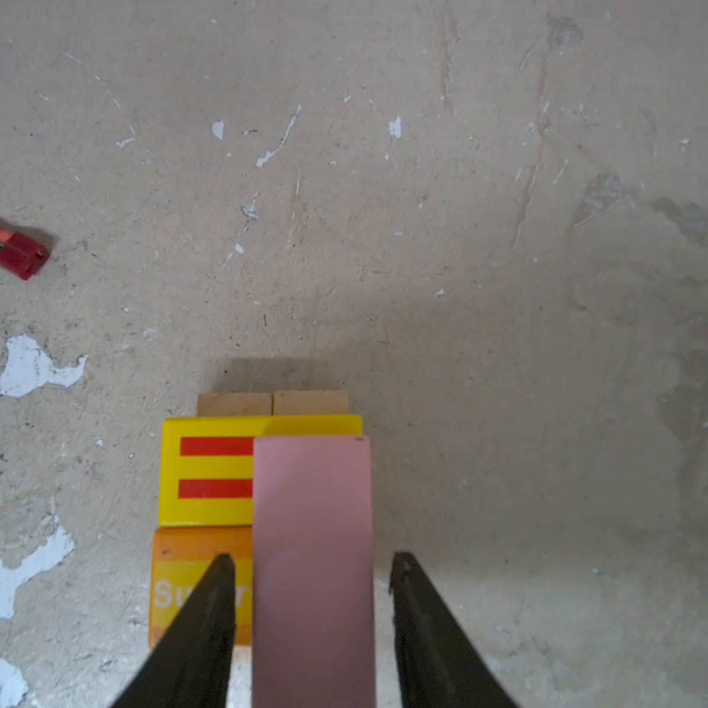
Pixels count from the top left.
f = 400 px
**If the arm must approach the pink wood block at 314,632 from the side without crossing over the orange wood block at 184,549 in the image, should it come from the left or right?**
right

**Would the orange wood block at 184,549 be in the half of this photo touching the neighbouring image if the neighbour went on the left?**
yes

